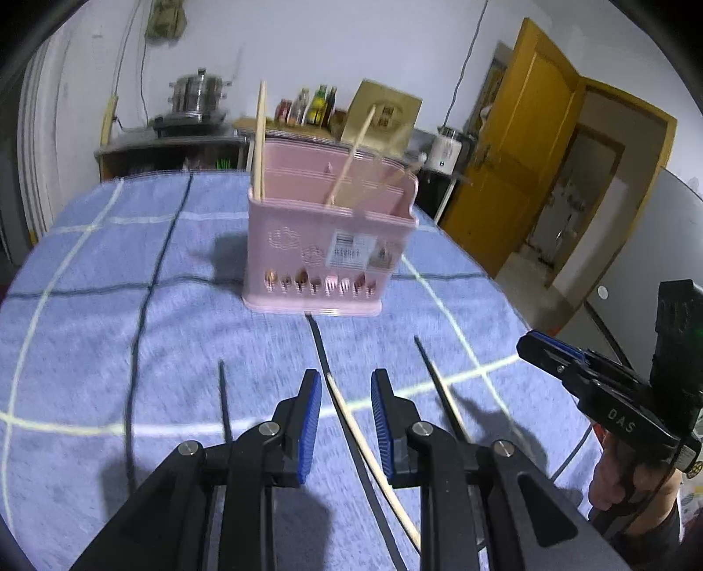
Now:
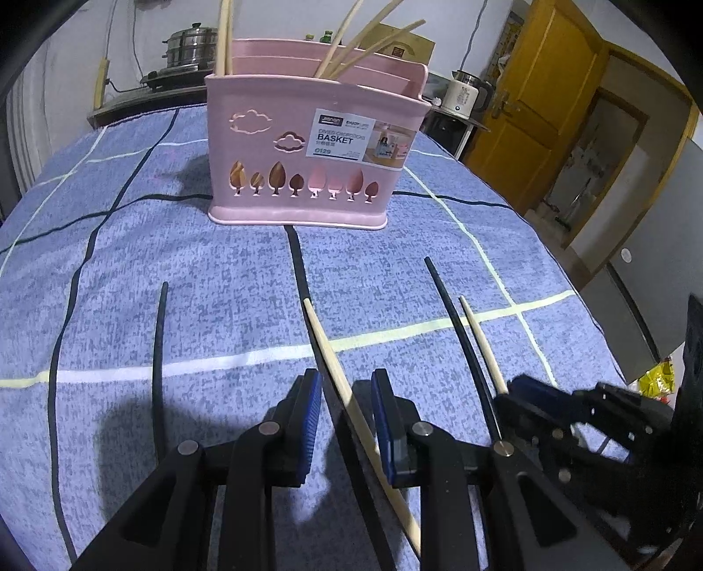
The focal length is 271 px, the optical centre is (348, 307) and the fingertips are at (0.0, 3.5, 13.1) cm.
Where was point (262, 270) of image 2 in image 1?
[295, 353]
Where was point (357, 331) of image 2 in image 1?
[364, 396]
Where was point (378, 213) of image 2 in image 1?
[375, 302]
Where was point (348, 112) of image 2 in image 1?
[357, 232]
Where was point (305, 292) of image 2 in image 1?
[327, 369]
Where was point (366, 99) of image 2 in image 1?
[371, 223]
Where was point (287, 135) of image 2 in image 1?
[311, 249]
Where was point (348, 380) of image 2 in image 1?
[361, 430]
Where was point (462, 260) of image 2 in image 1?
[439, 335]
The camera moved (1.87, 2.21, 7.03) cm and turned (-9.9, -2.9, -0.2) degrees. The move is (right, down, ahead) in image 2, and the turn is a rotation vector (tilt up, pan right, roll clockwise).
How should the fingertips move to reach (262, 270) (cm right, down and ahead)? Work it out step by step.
In image 1: (295, 353)
Lens distortion: small
Without the rotation = (295, 353) rotated by (9.9, 2.9, 0.2) degrees = (310, 305)
Disparity in x = 310 − 262 = 48 px
Pixels from centre = 310 − 348 = -38 px
Depth = (focal length × move right − pixels from centre × move ahead) / disparity = (271 × 1.87 − (-38) × 7.03) / 48 = (506.77 − (-267.14)) / 48 = 773.91 / 48 = 16.1 cm
Right of the camera ≈ -5.4 cm
Down from the camera ≈ -2.3 cm
Offset = (right, down, depth) − fingertips = (-5.4, -2.3, 16.1) − (0.0, 3.5, 13.1) = (-5.4, -5.8, 3.0) cm
If I closed now, would that point be between the fingertips? no
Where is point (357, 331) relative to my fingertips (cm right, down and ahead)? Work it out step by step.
In image 1: (364, 396)
Lens distortion: small
Without the rotation = (364, 396) rotated by (9.9, 2.9, 0.2) degrees = (377, 347)
Disparity in x = 377 − 357 = 20 px
Pixels from centre = 377 − 348 = 29 px
Depth = (focal length × move right − pixels from centre × move ahead) / disparity = (271 × 1.87 − 29 × 7.03) / 20 = (506.77 − 203.87) / 20 = 302.9 / 20 = 15.1 cm
Right of the camera = (x − centre x) × depth / focal length = (357 − 348) × 15.1 / 271 = 0.5 cm
Down from the camera = (y − centre y) × depth / focal length = (331 − 307) × 15.1 / 271 = 1.3 cm
Offset = (right, down, depth) − fingertips = (0.5, 1.3, 15.1) − (0.0, 3.5, 13.1) = (0.5, -2.2, 2.0) cm
If I closed now, would that point be between the fingertips? no
